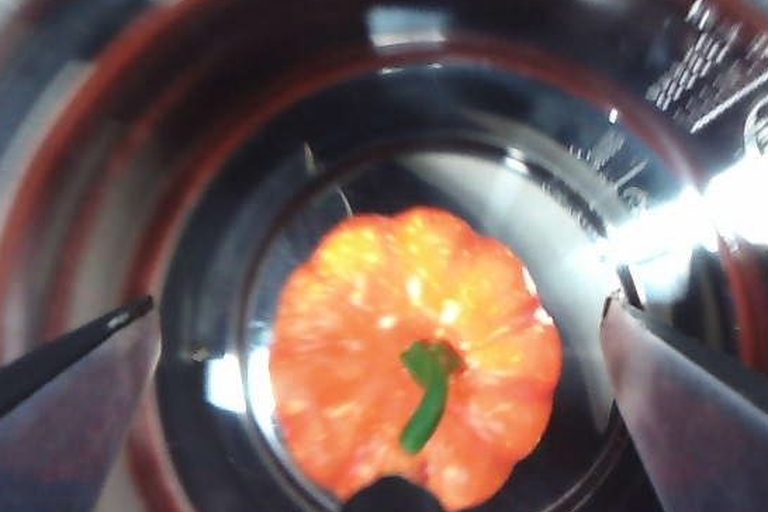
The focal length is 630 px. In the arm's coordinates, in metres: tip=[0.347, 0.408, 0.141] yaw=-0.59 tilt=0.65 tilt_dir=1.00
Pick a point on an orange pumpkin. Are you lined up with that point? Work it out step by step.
Orange pumpkin: at (359, 335)
Where the gripper would land if lowered vertically: (382, 317)
Gap right in the picture ≈ -0.004 m
Gap up in the picture ≈ -0.004 m
Picture right, in the arm's axes = (cos(yaw), sin(yaw)) = (cos(-0.59), sin(-0.59)) = (0.831, -0.556)
Picture up, in the arm's axes = (-sin(yaw), cos(yaw)) = (0.556, 0.831)
Move = gap right · picture right + gap up · picture up = -0.004 · (0.831, -0.556) + (-0.004) · (0.556, 0.831) = (-0.006, -0.001) m
Goal = tip + move = (0.347, 0.408) + (-0.006, -0.001) = (0.341, 0.407) m
Length of the move = √((-0.006)² + (-0.001)²) = 0.006 m
Lined up (within 0.02 m)? 0.006 < 0.02, so yes
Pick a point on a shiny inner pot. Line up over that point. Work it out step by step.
Shiny inner pot: at (386, 66)
Where the gripper would land if lowered vertically: (382, 317)
Gap right in the picture ≈ 0.000 m
Gap up in the picture ≈ 0.086 m
Picture right, in the arm's axes = (cos(yaw), sin(yaw)) = (cos(-0.59), sin(-0.59)) = (0.831, -0.556)
Picture up, in the arm's axes = (-sin(yaw), cos(yaw)) = (0.556, 0.831)
Move = gap right · picture right + gap up · picture up = 0.000 · (0.831, -0.556) + 0.086 · (0.556, 0.831) = (0.048, 0.071) m
Goal = tip + move = (0.347, 0.408) + (0.048, 0.071) = (0.395, 0.479) m
Length of the move = √(0.048² + 0.071²) = 0.086 m
Lined up before moving (within 0.02 m)? 0.086 ≥ 0.02, so no
